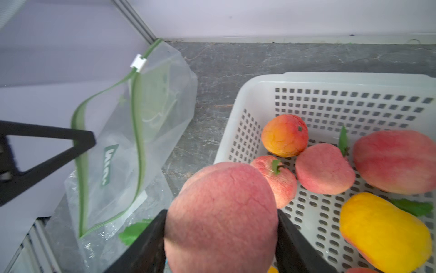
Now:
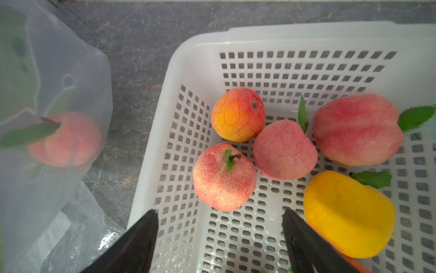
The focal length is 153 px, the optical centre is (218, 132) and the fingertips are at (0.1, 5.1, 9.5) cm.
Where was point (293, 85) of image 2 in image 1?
[336, 116]
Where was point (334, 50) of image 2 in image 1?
[374, 93]
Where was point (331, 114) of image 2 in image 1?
[370, 143]
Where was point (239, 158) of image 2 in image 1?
[283, 168]
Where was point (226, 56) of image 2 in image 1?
[280, 91]
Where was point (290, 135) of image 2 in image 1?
[330, 155]
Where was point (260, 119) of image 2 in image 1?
[304, 140]
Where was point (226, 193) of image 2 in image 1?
[272, 193]
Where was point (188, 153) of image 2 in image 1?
[242, 159]
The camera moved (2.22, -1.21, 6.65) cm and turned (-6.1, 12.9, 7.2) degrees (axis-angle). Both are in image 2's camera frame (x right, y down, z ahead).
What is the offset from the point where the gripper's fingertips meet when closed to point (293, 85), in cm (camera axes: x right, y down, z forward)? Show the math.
In image 1: (336, 116)
Lens distortion: small
With the camera's turn undone = (336, 116) rotated by (6.1, -12.9, -7.2) degrees = (287, 91)
Shift in x = 287 - 293 = -6 px, too small to triangulate
Depth by eye ≈ 19.3 cm
Right of the camera ≈ 9.4 cm
Down from the camera ≈ -5.6 cm
From the fingertips = (right, down, depth) - fingertips = (9.4, -5.6, 19.3) - (0.1, 5.1, 9.5) = (9.3, -10.7, 9.8) cm
If I closed now, would that point be between the fingertips? no
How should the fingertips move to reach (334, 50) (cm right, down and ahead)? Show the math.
In image 1: (374, 93)
Lens distortion: small
With the camera's turn undone = (374, 93) rotated by (6.1, -12.9, -7.2) degrees = (314, 68)
Shift in x = 314 - 334 = -20 px
Pixels from centre = 314 - 218 = 96 px
Depth = (focal length * move right - pixels from centre * move ahead) / shift = (153 * 2.22 - 96 * 6.65) / (-20) = (339.66 - 638.4) / (-20) = -298.74 / (-20) = 14.9 cm
Right of the camera ≈ 11.3 cm
Down from the camera ≈ -7.4 cm
From the fingertips = (right, down, depth) - fingertips = (11.3, -7.4, 14.9) - (0.1, 5.1, 9.5) = (11.2, -12.5, 5.4) cm
If I closed now, would that point be between the fingertips? no
